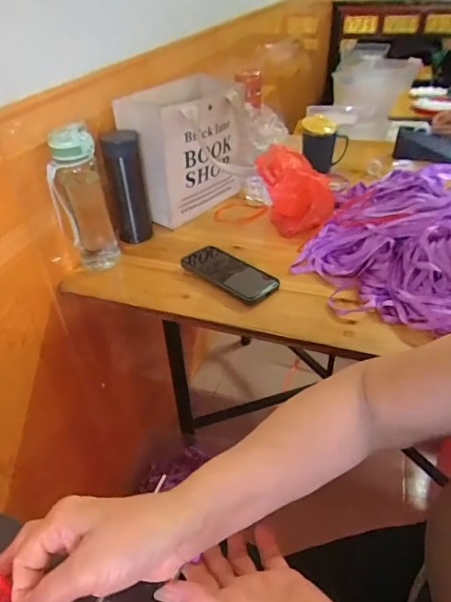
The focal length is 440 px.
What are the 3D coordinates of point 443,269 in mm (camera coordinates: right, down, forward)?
(309, -45, 620)

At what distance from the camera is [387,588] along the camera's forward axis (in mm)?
518

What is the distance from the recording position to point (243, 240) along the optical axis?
819 mm

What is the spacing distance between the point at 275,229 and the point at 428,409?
1.878ft

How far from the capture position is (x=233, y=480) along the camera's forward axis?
1.032 ft

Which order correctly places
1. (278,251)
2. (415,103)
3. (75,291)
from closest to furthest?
(75,291) < (278,251) < (415,103)

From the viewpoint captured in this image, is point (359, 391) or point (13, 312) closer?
point (359, 391)

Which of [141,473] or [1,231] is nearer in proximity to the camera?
[1,231]

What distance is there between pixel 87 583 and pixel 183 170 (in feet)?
2.317

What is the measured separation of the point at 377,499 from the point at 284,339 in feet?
1.653

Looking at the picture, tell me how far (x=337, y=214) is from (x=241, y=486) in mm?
580

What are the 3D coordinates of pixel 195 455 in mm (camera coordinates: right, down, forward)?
(-82, 427, 1210)

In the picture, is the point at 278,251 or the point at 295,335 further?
the point at 278,251

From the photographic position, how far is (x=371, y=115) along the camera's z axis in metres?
2.098

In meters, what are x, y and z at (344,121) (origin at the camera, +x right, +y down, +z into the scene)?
(0.529, -0.795, 1.943)

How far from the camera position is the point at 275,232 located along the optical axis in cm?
84.7

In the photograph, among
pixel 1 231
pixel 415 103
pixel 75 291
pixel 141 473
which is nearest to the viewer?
pixel 1 231

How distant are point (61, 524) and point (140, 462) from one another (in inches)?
35.24

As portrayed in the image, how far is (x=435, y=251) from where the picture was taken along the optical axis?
0.633m

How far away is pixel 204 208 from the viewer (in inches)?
35.99

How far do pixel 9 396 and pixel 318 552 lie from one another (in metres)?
0.498

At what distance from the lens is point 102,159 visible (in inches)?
28.85

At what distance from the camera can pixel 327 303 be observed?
65.9 cm
